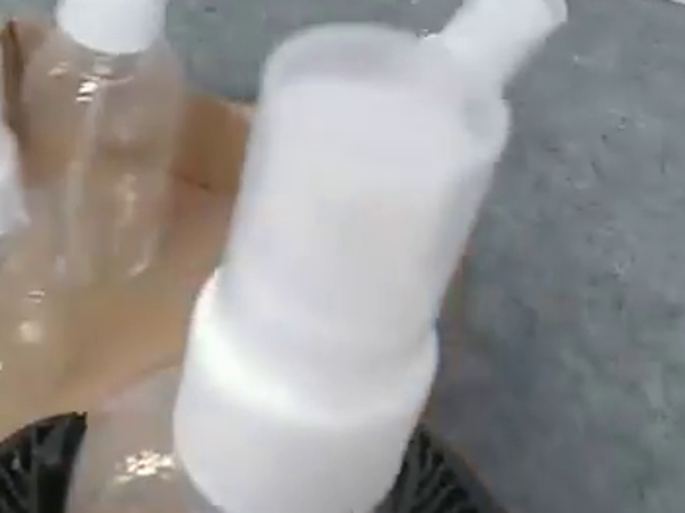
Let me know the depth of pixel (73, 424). about 12.2 centimetres
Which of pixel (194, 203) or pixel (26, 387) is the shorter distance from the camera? pixel (26, 387)
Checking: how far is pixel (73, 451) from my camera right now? about 11.9 centimetres
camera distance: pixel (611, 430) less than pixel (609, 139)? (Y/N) Y
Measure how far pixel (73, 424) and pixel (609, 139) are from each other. about 36.5 centimetres
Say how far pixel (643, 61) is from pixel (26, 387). about 34.1 centimetres
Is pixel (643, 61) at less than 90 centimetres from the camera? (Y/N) Y
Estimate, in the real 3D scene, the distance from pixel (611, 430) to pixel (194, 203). about 19.2 centimetres
